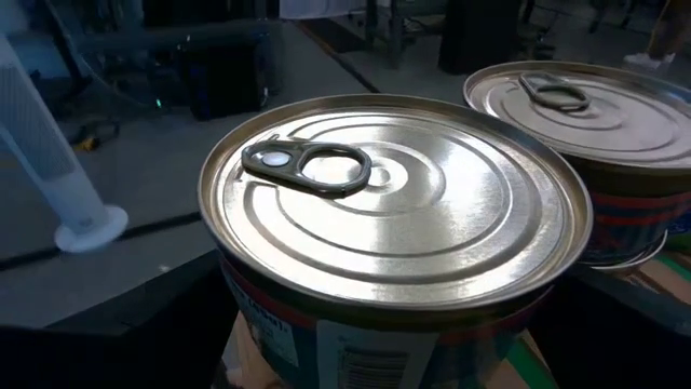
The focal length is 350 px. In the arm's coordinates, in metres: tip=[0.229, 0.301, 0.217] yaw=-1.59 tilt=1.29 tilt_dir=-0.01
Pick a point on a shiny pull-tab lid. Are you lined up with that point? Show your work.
Shiny pull-tab lid: at (274, 158)
Where the gripper would land if lowered straight down: (380, 258)
Offset right in the image ≈ -0.029 m
Offset up in the image ≈ 0.003 m
Image right, in the arm's axes = (cos(yaw), sin(yaw)) = (cos(-1.59), sin(-1.59)) = (-0.019, -1.000)
Image up, in the arm's axes = (-sin(yaw), cos(yaw)) = (1.000, -0.019)
Move = offset right × image right + offset up × image up = -0.029 × (-0.019, -1.000) + 0.003 × (1.000, -0.019) = (0.004, 0.029) m
Target = tip + move = (0.229, 0.301) + (0.004, 0.029) = (0.233, 0.330) m
Length of the move = √(0.004² + 0.029²) = 0.029 m
Lined up (within 0.02 m)? 0.029 ≥ 0.02, so no
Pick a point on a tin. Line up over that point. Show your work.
Tin: at (396, 214)
Where the gripper would land if lowered straight down: (380, 258)
Offset right in the image ≈ 0.001 m
Offset up in the image ≈ -0.014 m (measured in the arm's xy plane; from this camera angle, the point appears above the landing spot)
Image right, in the arm's axes = (cos(yaw), sin(yaw)) = (cos(-1.59), sin(-1.59)) = (-0.019, -1.000)
Image up, in the arm's axes = (-sin(yaw), cos(yaw)) = (1.000, -0.019)
Move = offset right × image right + offset up × image up = 0.001 × (-0.019, -1.000) + (-0.014) × (1.000, -0.019) = (-0.014, -0.001) m
Target = tip + move = (0.229, 0.301) + (-0.014, -0.001) = (0.215, 0.300) m
Length of the move = √((-0.014)² + (-0.001)²) = 0.014 m
Lined up before the move (within 0.02 m)? 0.014 < 0.02, so yes
